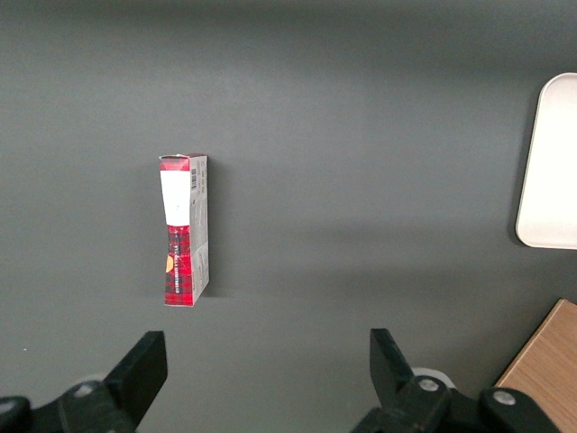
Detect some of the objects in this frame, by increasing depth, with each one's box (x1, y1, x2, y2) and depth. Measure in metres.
red and white box: [160, 153, 209, 307], 0.434 m
white tray: [517, 73, 577, 249], 0.541 m
brown wooden board: [497, 299, 577, 433], 0.541 m

